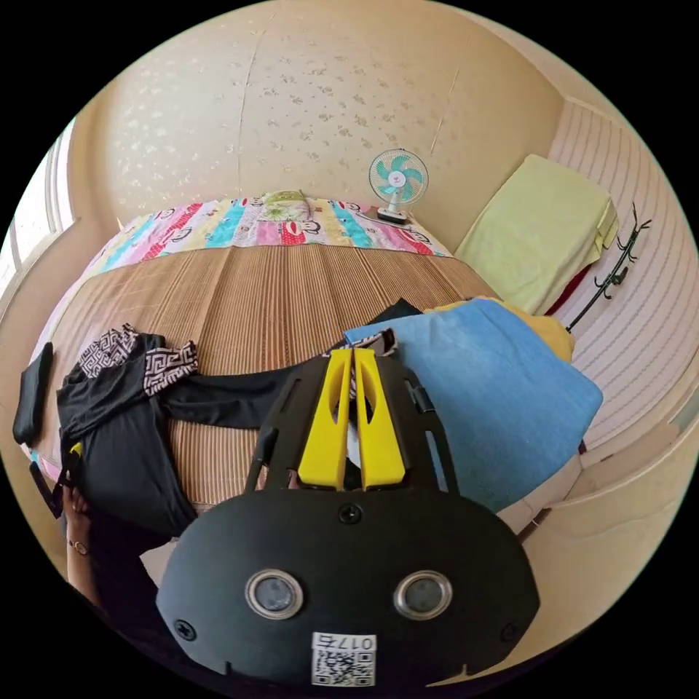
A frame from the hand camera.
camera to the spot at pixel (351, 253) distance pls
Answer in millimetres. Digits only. 821
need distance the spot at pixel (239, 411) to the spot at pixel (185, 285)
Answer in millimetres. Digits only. 521
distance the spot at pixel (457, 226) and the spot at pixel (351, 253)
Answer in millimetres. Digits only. 1561
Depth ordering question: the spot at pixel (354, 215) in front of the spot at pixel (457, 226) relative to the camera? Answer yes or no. yes
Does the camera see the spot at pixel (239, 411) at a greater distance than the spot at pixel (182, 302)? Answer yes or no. no
